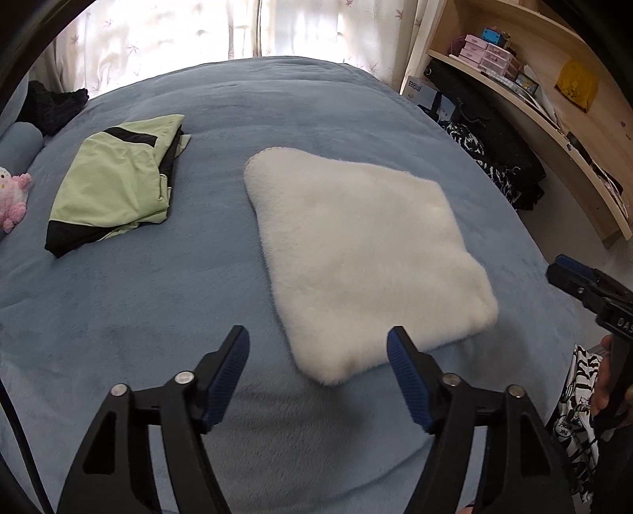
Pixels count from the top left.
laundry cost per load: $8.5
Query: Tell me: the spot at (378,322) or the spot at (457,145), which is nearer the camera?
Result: The spot at (378,322)
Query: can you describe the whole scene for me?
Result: a bed with a fuzzy blue-grey cover has a fluffy cream piece of fabric in the middle and a folded green and black garment to its left. there are light curtains behind the bed and a wooden shelf with assorted items on the right. black gripper parts with blue pads show at the bottom, and a hand is holding another black device at the right edge.
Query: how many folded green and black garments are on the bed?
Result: there's one.
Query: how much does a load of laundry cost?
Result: it costs $8.5 per load.
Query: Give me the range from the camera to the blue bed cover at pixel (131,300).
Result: Approx. 23 centimeters
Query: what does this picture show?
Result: it shows a bed with a couple of folded soft items laid out on it, seen from a camera above a black gripper.
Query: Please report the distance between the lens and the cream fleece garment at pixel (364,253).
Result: Approx. 24 centimeters
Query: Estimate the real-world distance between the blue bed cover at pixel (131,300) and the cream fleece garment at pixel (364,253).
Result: Approx. 27 centimeters
